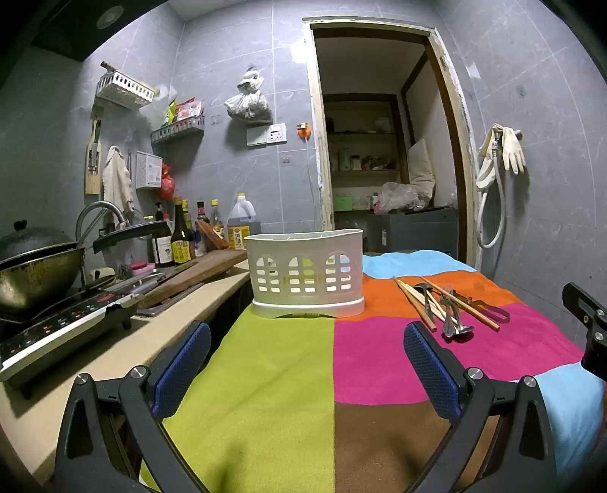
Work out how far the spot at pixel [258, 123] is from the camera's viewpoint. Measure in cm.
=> 86.2
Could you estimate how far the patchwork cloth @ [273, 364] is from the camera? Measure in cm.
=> 23.2
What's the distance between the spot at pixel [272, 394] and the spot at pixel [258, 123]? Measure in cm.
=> 98.1
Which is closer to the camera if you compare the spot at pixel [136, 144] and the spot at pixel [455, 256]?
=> spot at pixel [136, 144]
